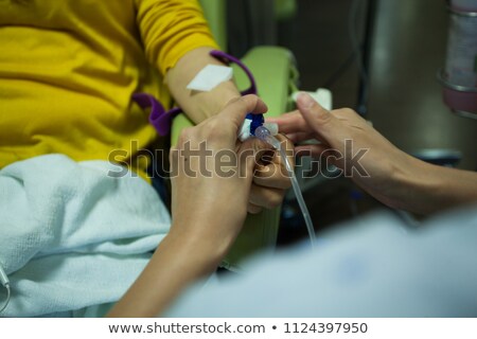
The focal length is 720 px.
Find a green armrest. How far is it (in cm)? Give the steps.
Position in the image: (277, 102)
Opposite edges: (239, 269), (266, 47)
Size in the image = √((266 - 239)² + (269 - 47)²) = 224 px
True size ≈ 29.0 cm
Distance = focal length · true size / size in the image = 720 · 29.0 / 224 = 93.2 cm
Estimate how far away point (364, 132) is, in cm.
82.0
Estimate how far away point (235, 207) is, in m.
0.723
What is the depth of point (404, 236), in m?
0.566
